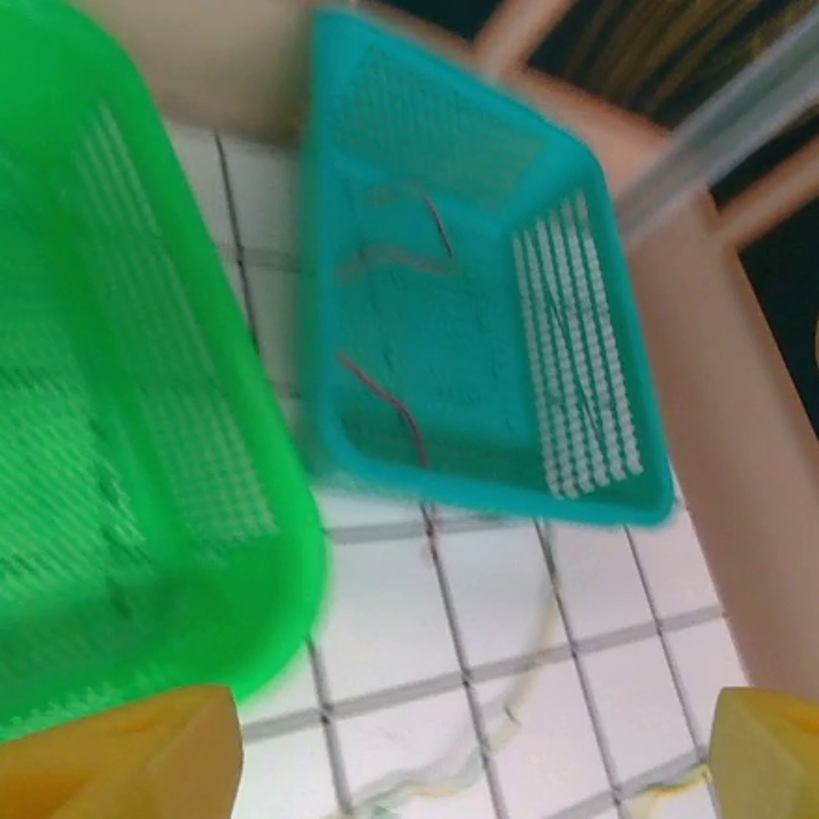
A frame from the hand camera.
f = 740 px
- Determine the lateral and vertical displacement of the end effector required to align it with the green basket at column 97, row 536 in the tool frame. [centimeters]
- It's 18.8 centimeters to the left and 13.0 centimeters down.
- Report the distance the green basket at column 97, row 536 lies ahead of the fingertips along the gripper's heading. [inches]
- Roughly 9.6 inches.
